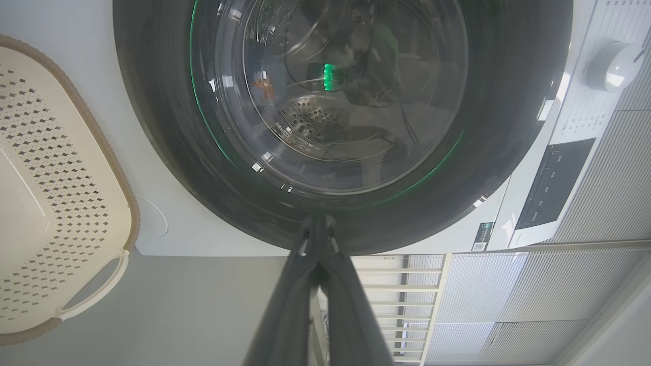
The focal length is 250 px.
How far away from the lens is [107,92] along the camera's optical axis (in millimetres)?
307

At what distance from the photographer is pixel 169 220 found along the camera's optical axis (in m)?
0.437

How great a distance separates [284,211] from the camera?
0.344m

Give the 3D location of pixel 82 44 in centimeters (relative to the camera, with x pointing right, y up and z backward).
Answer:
(-28.7, 15.8, -27.5)

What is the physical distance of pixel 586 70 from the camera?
10.24 inches

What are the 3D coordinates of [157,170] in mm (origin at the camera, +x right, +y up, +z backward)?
(-255, 13, -374)

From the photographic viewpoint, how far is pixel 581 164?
33.1 cm

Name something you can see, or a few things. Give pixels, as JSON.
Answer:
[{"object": "door", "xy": [316, 219]}]

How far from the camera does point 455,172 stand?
30.8 centimetres

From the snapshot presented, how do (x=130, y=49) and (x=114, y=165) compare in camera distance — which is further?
(x=114, y=165)

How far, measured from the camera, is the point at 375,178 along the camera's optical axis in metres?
0.340

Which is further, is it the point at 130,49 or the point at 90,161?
the point at 90,161

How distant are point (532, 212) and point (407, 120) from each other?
0.828 ft

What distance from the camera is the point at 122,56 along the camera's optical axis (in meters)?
0.247

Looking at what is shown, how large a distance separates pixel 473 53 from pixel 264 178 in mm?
282

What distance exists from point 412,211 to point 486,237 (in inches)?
6.50

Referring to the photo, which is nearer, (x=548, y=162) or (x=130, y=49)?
(x=130, y=49)

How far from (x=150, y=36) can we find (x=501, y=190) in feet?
1.514
